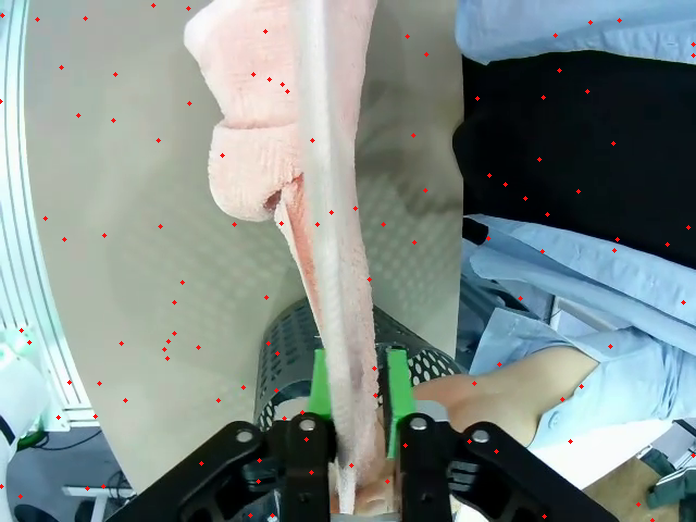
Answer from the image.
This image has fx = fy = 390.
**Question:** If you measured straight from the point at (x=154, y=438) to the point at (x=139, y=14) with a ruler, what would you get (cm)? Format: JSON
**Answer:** {"value_cm": 60.8}

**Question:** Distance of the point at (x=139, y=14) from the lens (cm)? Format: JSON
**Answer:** {"value_cm": 36.2}

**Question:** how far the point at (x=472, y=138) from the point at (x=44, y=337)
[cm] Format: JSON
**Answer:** {"value_cm": 80.2}

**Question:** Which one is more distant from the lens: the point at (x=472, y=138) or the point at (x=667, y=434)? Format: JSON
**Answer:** {"value": "point at (x=667, y=434)"}

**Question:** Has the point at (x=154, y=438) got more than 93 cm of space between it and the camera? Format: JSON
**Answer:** {"value": false}

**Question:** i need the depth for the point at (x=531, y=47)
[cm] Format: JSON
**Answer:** {"value_cm": 37.2}

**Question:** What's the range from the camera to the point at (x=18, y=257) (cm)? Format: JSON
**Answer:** {"value_cm": 51.9}

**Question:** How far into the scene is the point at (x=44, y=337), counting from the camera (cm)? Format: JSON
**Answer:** {"value_cm": 57.0}

